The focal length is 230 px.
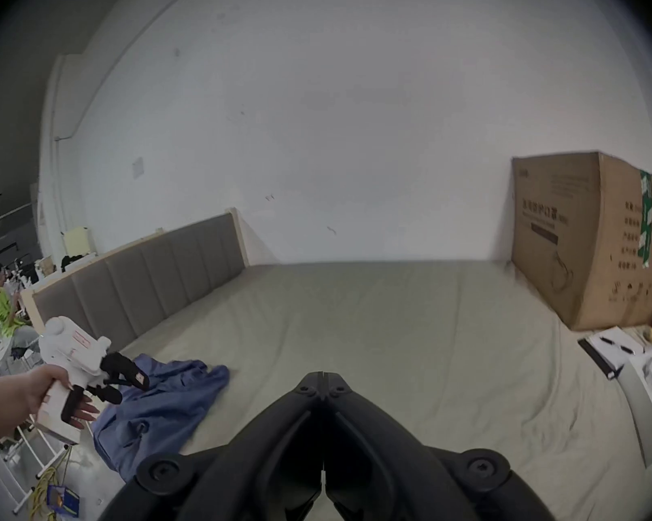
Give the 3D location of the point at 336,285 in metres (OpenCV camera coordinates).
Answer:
(0.044, 0.099, 0.910)

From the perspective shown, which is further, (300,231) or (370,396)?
(300,231)

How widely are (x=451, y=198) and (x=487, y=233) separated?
0.246 m

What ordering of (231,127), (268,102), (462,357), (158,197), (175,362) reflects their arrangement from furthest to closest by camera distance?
1. (158,197)
2. (231,127)
3. (268,102)
4. (175,362)
5. (462,357)

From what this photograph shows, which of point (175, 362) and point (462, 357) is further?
point (175, 362)

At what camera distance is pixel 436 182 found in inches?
37.05

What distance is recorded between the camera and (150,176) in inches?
59.40

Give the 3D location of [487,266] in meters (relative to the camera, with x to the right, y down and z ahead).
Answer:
(0.724, 0.013, 0.869)

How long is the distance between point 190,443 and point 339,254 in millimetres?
1051

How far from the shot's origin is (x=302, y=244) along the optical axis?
1.265m

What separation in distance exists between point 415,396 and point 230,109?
5.182 ft

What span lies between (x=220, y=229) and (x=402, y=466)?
132.5 cm

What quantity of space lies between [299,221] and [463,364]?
1.026 metres

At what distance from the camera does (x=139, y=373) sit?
0.294 metres

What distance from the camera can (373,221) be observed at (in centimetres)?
109.9

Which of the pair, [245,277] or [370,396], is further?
[245,277]

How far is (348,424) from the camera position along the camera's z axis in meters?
0.065

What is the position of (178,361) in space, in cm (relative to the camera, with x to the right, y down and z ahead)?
(-41.8, 27.7, 51.9)

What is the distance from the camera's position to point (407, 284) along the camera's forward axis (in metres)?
0.827

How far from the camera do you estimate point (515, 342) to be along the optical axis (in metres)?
0.420

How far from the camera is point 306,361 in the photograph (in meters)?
0.511

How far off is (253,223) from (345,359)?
1.056 meters

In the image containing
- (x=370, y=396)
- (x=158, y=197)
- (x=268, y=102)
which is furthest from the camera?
(x=158, y=197)
